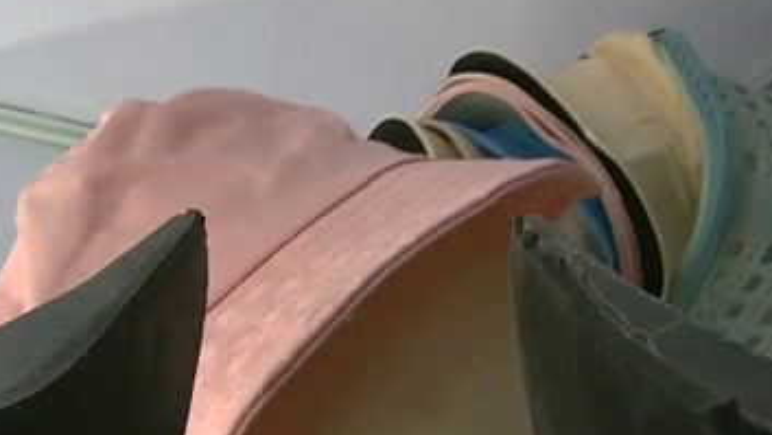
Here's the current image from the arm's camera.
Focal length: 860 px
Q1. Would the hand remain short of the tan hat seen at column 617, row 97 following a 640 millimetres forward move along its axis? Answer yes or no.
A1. No.

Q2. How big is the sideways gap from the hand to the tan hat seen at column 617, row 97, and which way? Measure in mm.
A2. right by 158

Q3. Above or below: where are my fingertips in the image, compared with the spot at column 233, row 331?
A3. Above.

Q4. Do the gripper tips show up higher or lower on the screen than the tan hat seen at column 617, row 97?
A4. Lower.

